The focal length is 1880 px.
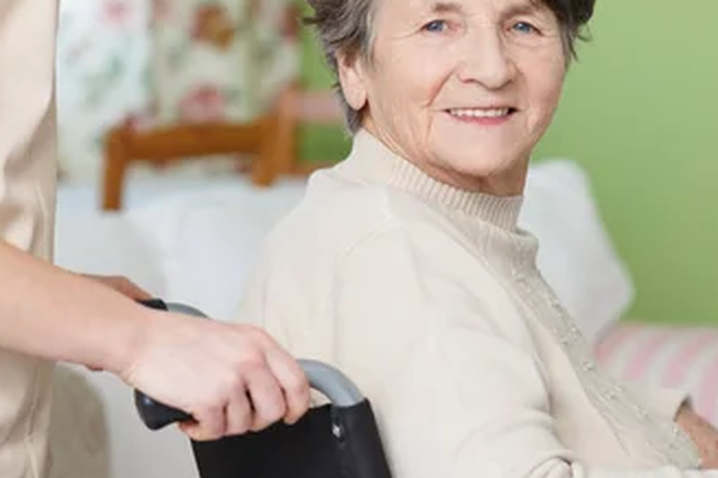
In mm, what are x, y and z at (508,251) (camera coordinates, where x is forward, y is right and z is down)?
(1505, 120, 10)

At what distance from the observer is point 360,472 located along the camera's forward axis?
1263 millimetres

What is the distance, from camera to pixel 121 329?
3.68 ft

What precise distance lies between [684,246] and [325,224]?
95.0 inches

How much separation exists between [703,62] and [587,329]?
1.03m

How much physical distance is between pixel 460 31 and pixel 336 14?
130mm

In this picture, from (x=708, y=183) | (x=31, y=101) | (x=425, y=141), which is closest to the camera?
(x=31, y=101)

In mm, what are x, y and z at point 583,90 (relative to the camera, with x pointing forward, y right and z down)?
(3858, 461, -304)

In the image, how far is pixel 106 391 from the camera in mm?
2378

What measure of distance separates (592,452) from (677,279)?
2.39 metres

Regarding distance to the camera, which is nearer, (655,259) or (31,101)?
(31,101)

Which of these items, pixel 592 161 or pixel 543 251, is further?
pixel 592 161

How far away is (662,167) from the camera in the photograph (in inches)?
148

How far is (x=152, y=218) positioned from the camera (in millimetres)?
2632

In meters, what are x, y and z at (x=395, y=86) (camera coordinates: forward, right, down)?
(1.51, 0.03, -0.12)

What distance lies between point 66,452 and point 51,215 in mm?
960

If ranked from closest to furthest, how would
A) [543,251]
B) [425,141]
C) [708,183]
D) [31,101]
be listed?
[31,101] < [425,141] < [543,251] < [708,183]

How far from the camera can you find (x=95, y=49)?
151 inches

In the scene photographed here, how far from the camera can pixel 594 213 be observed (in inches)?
116

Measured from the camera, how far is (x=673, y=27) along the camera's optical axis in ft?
12.2

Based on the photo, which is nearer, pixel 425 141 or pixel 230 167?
pixel 425 141

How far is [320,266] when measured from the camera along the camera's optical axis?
1398 millimetres

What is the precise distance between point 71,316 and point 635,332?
6.07 feet
